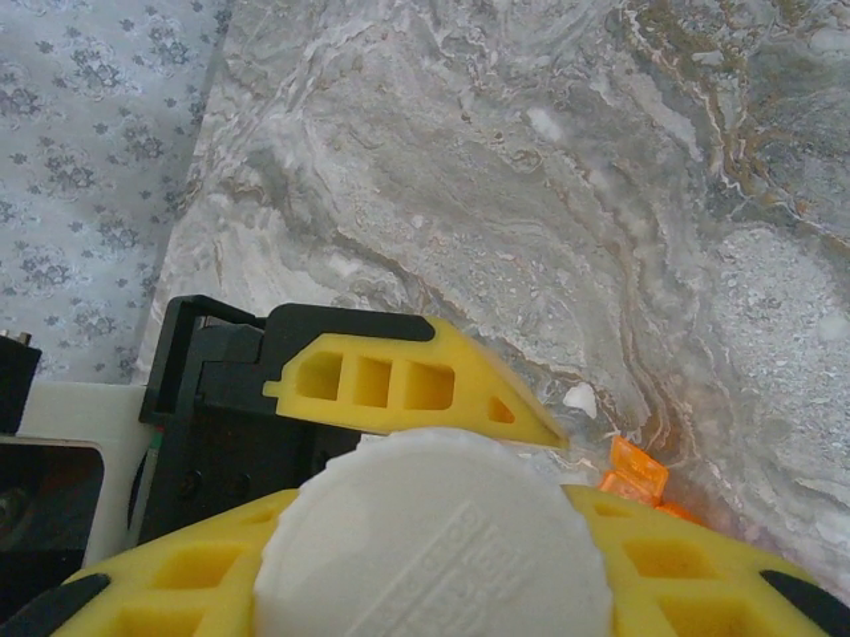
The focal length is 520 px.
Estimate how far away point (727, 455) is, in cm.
26.2
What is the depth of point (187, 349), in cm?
13.6
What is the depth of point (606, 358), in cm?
30.3
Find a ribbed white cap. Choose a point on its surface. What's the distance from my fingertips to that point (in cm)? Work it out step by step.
Where the fingertips would meet: pixel (432, 515), depth ≈ 9.3 cm
Ribbed white cap: pixel (438, 544), depth ≈ 5.7 cm
Ahead = object depth - fingertip depth = 5.7 - 9.3 = -3.6 cm
Right of the fingertips ≈ 0.0 cm
Down from the fingertips ≈ -1.0 cm
Total distance = √(ahead² + right² + down²) = √((-3.6)² + 0.0² + (-1.0)²) = 3.7 cm
